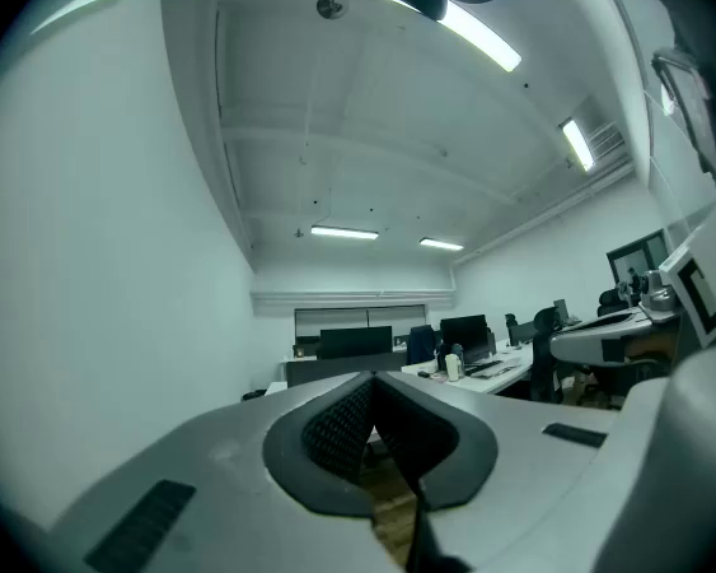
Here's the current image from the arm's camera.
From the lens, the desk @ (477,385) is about 100 cm away.
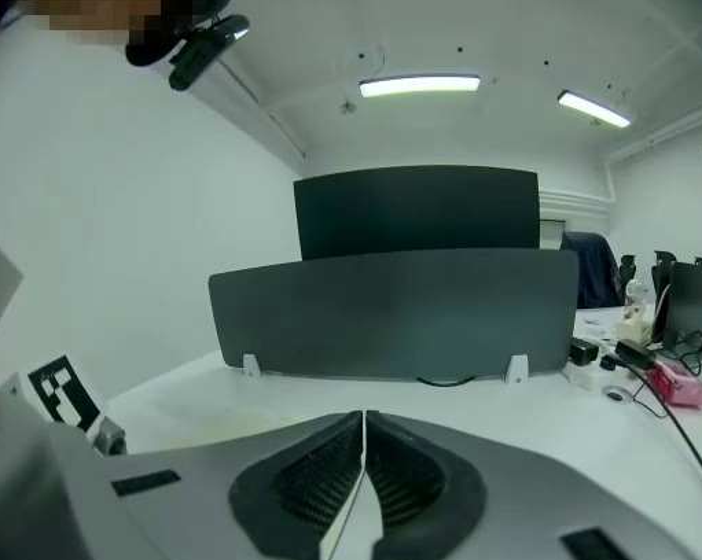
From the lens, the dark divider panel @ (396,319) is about 36 cm away.
